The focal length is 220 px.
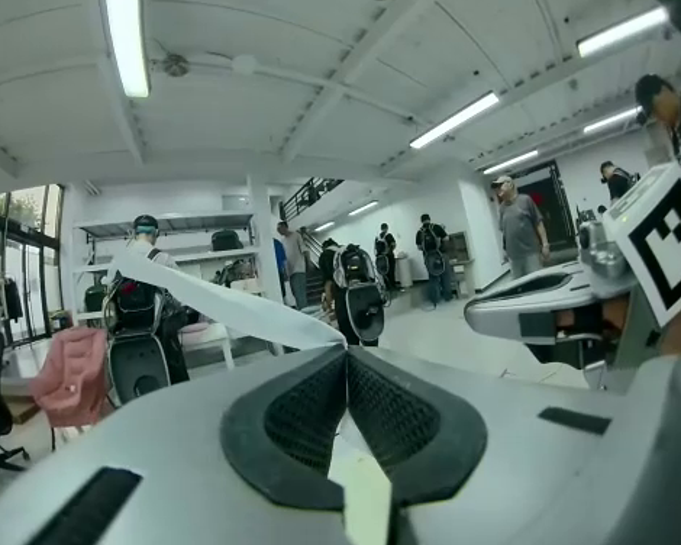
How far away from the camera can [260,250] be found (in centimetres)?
231.8

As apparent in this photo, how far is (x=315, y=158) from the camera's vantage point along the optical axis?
3.162 metres

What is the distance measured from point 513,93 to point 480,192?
298.2 cm

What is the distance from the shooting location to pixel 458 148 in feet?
11.210

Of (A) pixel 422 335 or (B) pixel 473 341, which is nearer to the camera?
(B) pixel 473 341

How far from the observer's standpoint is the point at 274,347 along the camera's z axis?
2.519 metres

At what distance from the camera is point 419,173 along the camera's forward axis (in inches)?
175.66

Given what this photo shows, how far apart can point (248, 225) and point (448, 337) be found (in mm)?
2947

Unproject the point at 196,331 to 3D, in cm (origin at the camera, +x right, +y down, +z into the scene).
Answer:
(-126.0, 54.6, 172.1)

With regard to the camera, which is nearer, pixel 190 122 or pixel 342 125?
pixel 190 122

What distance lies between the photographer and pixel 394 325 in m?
3.475

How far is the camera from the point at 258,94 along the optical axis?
1.625 m

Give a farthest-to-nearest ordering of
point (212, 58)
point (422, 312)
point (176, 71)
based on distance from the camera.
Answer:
point (422, 312), point (212, 58), point (176, 71)

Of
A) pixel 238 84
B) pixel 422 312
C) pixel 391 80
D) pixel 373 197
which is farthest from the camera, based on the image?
pixel 373 197

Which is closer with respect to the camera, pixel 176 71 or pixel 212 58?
pixel 176 71

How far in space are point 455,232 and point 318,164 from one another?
3.095 meters

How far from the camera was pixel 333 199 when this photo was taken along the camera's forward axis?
5128 mm

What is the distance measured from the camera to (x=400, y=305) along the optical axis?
4.204 metres

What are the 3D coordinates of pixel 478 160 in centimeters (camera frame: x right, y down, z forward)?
(308.8, -240.7, 394.7)

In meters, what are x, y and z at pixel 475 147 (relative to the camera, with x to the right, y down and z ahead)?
(2.650, -2.359, 3.391)

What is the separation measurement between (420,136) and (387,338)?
2.700 meters

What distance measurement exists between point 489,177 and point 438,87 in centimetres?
430.9

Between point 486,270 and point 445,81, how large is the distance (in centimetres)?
376.6
